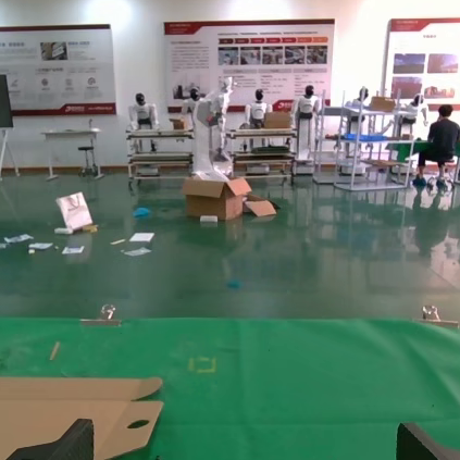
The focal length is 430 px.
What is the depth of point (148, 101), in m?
7.34
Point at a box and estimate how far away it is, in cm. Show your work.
Location: (209, 197)
Edge pixels: (186, 198), (242, 199)
Apparent span = √((242 − 186)² + (199 − 198)²) = 56 px
Actual span ≈ 59.4 cm
Depth = focal length × actual span ÷ apparent span = 430 × 59.4 ÷ 56 = 456.1 cm
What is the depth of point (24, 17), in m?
6.86
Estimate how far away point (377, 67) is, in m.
6.93
